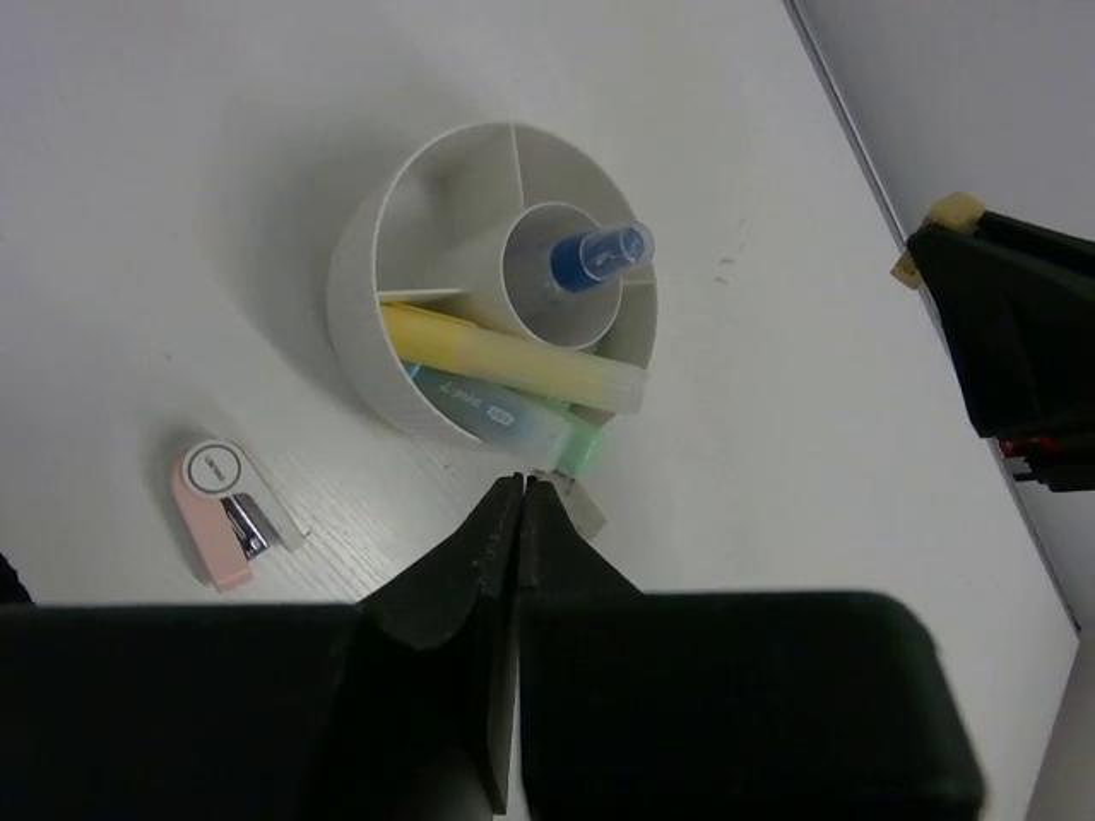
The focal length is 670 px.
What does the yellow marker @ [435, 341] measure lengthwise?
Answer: 11 cm
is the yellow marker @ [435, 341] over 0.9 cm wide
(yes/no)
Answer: yes
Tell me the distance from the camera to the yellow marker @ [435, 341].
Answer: 27 cm
